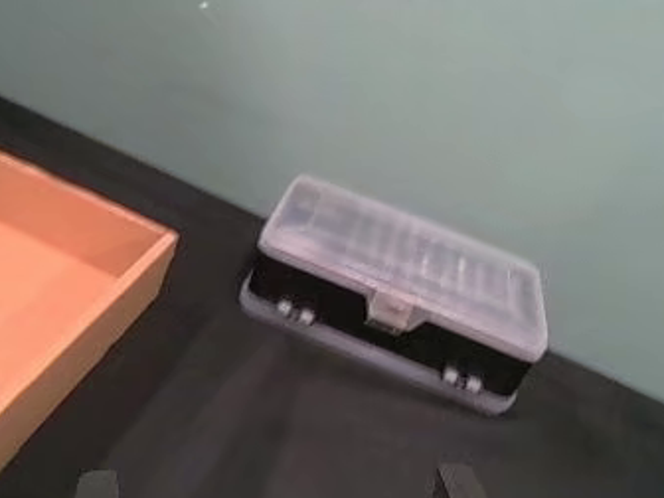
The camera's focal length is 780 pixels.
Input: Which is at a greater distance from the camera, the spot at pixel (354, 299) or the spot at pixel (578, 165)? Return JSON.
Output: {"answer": "spot at pixel (578, 165)"}
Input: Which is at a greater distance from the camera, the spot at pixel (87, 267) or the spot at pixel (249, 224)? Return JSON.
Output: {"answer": "spot at pixel (249, 224)"}
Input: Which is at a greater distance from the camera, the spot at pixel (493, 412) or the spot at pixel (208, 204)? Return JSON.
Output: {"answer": "spot at pixel (208, 204)"}
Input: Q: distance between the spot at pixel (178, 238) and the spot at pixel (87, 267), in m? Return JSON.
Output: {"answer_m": 0.073}
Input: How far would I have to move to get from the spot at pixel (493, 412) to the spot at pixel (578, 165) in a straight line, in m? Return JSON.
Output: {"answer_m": 0.364}
